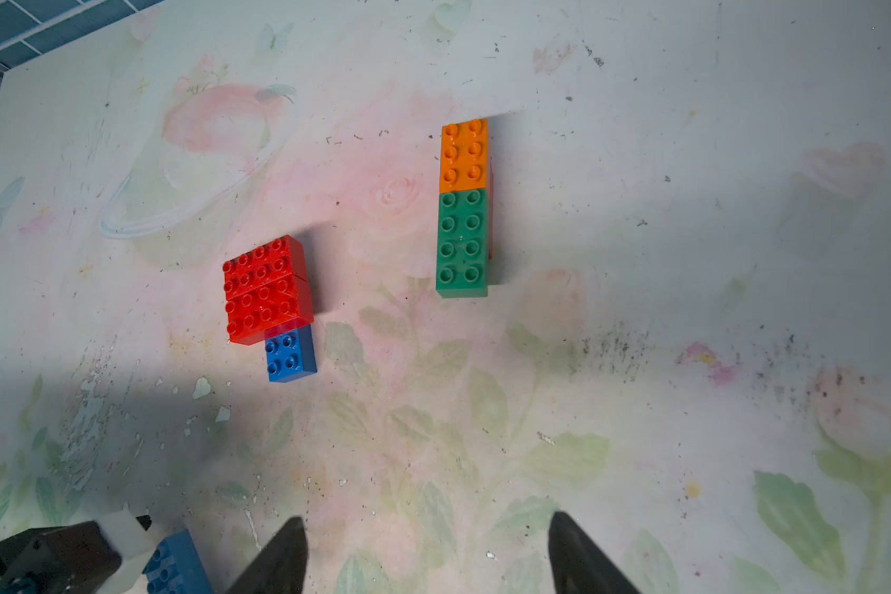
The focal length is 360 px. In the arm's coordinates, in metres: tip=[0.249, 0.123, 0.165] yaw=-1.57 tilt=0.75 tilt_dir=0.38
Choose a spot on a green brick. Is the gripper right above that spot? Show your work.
Green brick: pixel (459, 244)
Spot straight below the gripper: (496, 459)
Offset right in the picture ≈ -0.013 m
Offset up in the picture ≈ 0.127 m
Picture right, in the arm's axes = (cos(yaw), sin(yaw)) = (cos(-1.57), sin(-1.57)) = (0.001, -1.000)
Picture up, in the arm's axes = (-sin(yaw), cos(yaw)) = (1.000, 0.001)
Move = offset right × picture right + offset up × picture up = -0.013 × (0.001, -1.000) + 0.127 × (1.000, 0.001) = (0.127, 0.013) m
Goal = tip + move = (0.249, 0.123) + (0.127, 0.013) = (0.376, 0.136) m
Length of the move = √(0.127² + 0.013²) = 0.128 m
Lined up (within 0.02 m)? 0.128 ≥ 0.02, so no
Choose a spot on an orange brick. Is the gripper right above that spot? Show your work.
Orange brick: pixel (465, 154)
Spot straight below the gripper: (496, 459)
Offset right in the picture ≈ -0.008 m
Offset up in the picture ≈ 0.187 m
Picture right, in the arm's axes = (cos(yaw), sin(yaw)) = (cos(-1.57), sin(-1.57)) = (0.001, -1.000)
Picture up, in the arm's axes = (-sin(yaw), cos(yaw)) = (1.000, 0.001)
Move = offset right × picture right + offset up × picture up = -0.008 × (0.001, -1.000) + 0.187 × (1.000, 0.001) = (0.187, 0.008) m
Goal = tip + move = (0.249, 0.123) + (0.187, 0.008) = (0.436, 0.131) m
Length of the move = √(0.187² + 0.008²) = 0.187 m
Lined up (within 0.02 m)? 0.187 ≥ 0.02, so no
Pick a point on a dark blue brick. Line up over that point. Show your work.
Dark blue brick: pixel (290, 355)
Spot straight below the gripper: (496, 459)
Offset right in the picture ≈ -0.151 m
Offset up in the picture ≈ 0.067 m
Picture right, in the arm's axes = (cos(yaw), sin(yaw)) = (cos(-1.57), sin(-1.57)) = (0.001, -1.000)
Picture up, in the arm's axes = (-sin(yaw), cos(yaw)) = (1.000, 0.001)
Move = offset right × picture right + offset up × picture up = -0.151 × (0.001, -1.000) + 0.067 × (1.000, 0.001) = (0.067, 0.151) m
Goal = tip + move = (0.249, 0.123) + (0.067, 0.151) = (0.316, 0.274) m
Length of the move = √(0.067² + 0.151²) = 0.165 m
Lined up to begin with (within 0.02 m)? 0.165 ≥ 0.02, so no
